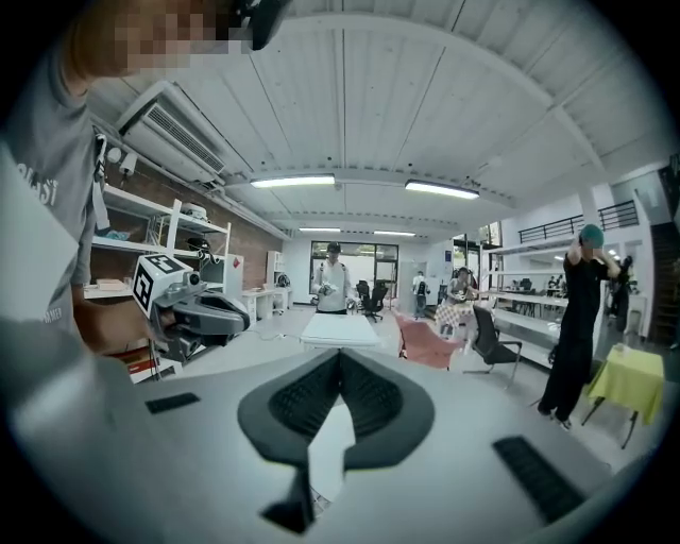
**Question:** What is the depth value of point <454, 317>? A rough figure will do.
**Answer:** approx. 89 in

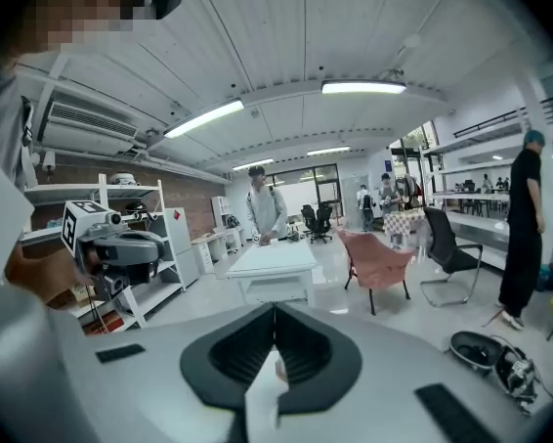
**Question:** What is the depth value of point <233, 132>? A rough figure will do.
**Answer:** approx. 109 in

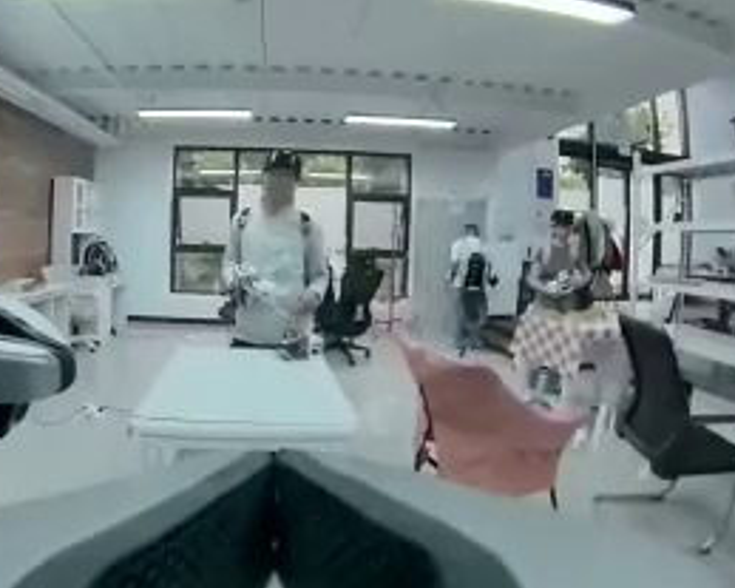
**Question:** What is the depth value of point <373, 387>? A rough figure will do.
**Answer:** approx. 145 in

